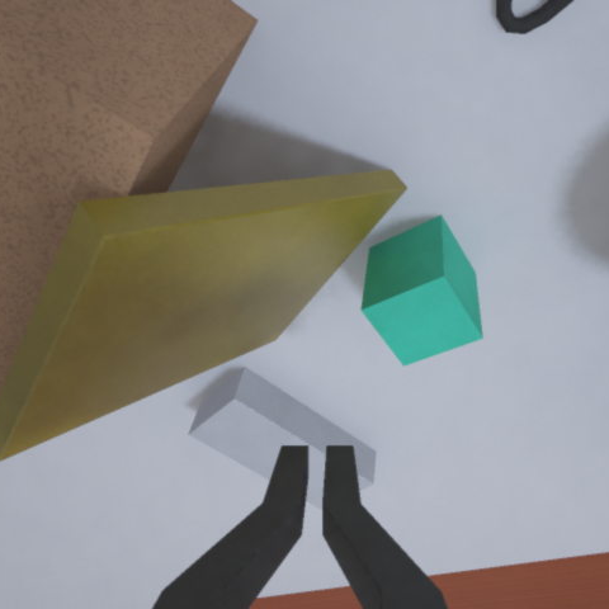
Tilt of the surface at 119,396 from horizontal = 55 deg
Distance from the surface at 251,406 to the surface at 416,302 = 11 centimeters
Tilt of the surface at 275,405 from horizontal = 90 deg
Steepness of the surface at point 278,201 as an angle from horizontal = 90 deg
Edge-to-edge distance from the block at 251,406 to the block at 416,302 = 8 centimeters
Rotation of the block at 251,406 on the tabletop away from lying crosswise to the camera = 39 deg
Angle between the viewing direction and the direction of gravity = 41 deg
